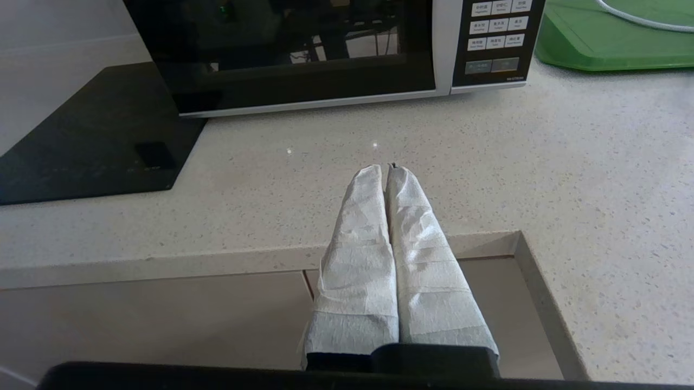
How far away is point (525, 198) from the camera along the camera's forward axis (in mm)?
358

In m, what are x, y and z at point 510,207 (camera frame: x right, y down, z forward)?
(0.163, 0.011, 0.352)

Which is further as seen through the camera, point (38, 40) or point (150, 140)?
point (38, 40)

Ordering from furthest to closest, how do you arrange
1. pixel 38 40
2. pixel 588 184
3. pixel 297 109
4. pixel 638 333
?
1. pixel 38 40
2. pixel 297 109
3. pixel 588 184
4. pixel 638 333

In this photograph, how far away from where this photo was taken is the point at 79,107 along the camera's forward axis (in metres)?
0.594

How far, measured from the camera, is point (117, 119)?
1.771 ft

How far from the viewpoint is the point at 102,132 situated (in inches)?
20.47

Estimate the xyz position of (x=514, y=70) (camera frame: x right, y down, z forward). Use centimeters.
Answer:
(21.9, -16.6, 45.9)

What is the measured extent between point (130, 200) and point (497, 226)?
40.7 centimetres

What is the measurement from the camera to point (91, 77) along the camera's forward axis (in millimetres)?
682

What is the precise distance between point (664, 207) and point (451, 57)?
0.906 ft

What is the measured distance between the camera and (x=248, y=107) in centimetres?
50.1

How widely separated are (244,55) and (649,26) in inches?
24.71

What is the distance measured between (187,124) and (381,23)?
0.298 metres

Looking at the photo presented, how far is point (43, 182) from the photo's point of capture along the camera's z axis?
18.11 inches

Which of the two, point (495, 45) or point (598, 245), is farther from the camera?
point (495, 45)

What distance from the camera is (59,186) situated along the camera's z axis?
0.448 meters

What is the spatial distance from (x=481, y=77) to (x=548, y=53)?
21.6cm

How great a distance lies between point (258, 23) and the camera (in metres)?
0.422

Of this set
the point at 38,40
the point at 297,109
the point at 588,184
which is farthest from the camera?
the point at 38,40

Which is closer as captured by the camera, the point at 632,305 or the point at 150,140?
the point at 632,305

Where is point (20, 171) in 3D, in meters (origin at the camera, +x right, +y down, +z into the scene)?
(-0.463, -0.034, 0.489)

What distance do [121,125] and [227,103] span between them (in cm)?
17.5
